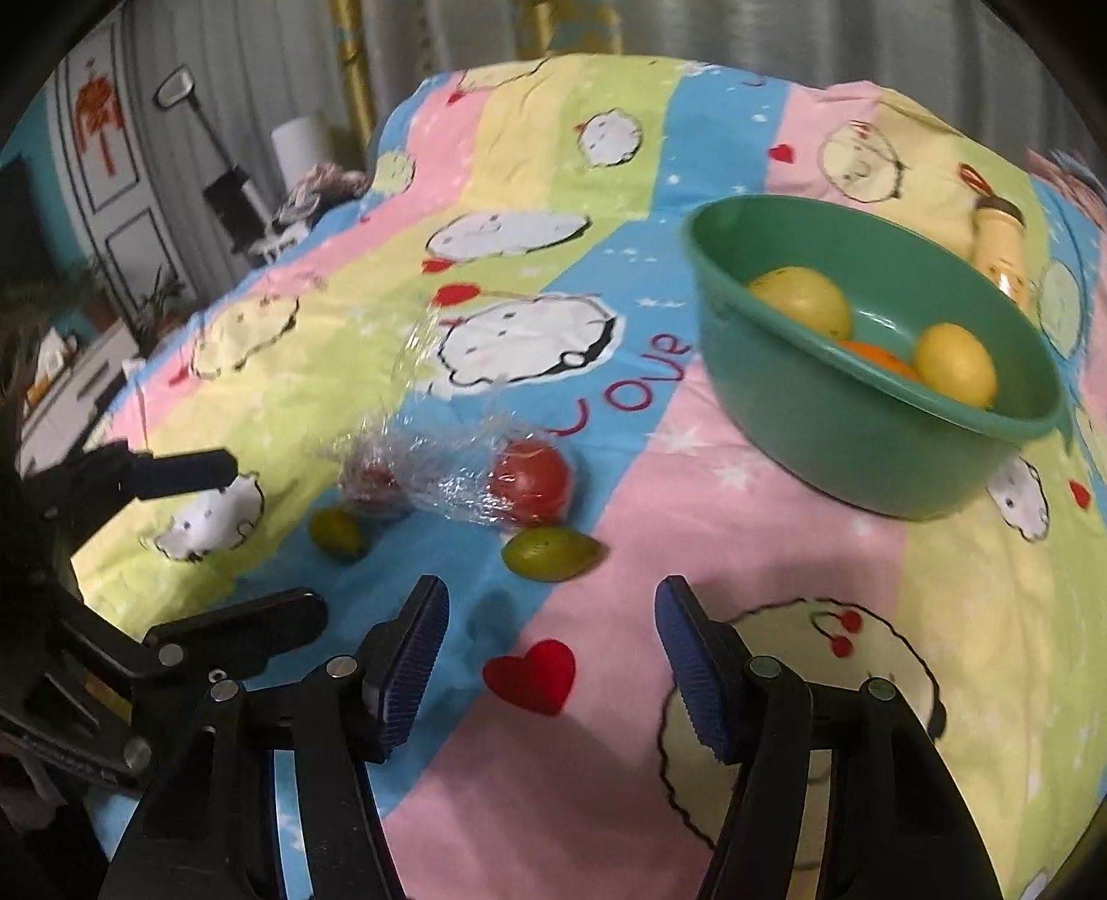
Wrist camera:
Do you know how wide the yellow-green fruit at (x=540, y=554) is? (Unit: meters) 0.018 m
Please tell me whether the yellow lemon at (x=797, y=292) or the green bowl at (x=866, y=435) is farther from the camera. the yellow lemon
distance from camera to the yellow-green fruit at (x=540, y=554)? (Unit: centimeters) 13.7 cm
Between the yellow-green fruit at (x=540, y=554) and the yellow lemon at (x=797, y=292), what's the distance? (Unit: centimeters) 17.0 cm
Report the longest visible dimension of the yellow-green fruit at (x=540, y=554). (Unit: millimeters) 34 mm
